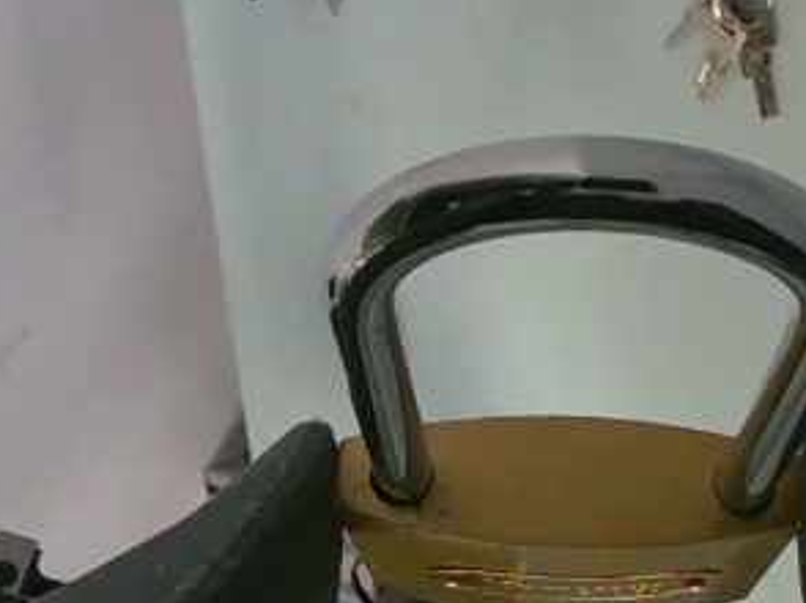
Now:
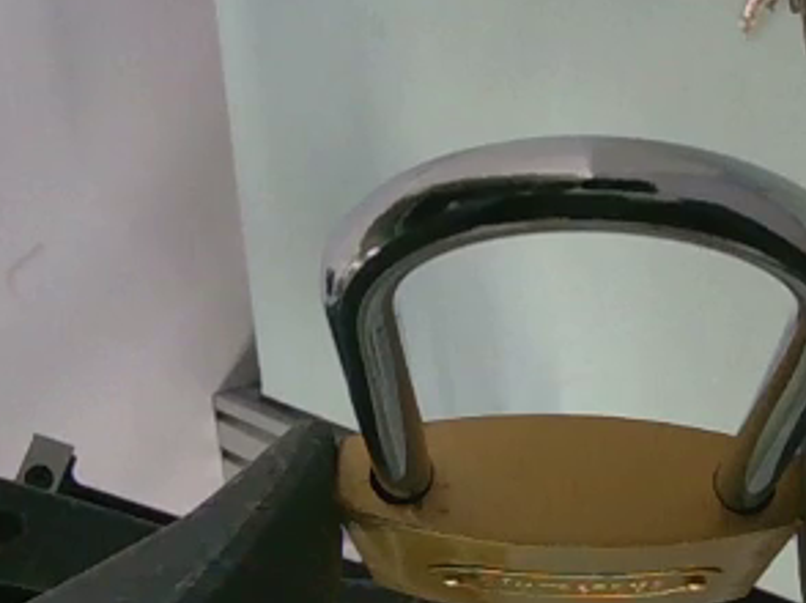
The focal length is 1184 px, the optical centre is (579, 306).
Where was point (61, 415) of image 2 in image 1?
[48, 505]
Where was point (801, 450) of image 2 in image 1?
on the gripper
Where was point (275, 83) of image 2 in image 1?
[254, 161]
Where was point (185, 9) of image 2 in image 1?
[165, 92]
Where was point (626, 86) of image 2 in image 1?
hidden
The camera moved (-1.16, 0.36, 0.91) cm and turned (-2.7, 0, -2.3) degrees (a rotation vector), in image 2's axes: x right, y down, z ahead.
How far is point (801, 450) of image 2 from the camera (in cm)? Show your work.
Same point in image 1: it moves with the camera, so can't triangulate
Depth by eye ≈ 13.7 cm
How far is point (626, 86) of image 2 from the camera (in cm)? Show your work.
Same point in image 1: hidden, so can't triangulate
Depth by eye ≈ 49.9 cm
